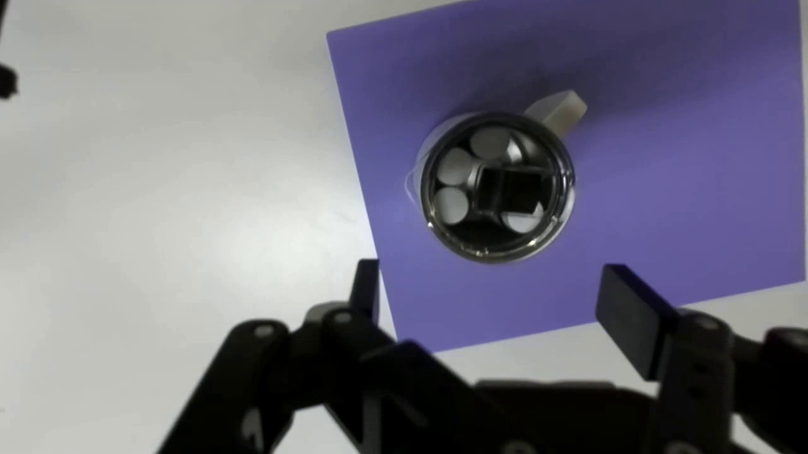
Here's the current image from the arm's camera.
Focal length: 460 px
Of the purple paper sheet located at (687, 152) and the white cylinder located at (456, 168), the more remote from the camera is the purple paper sheet.
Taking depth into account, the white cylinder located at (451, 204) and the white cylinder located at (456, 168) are 20 mm apart.
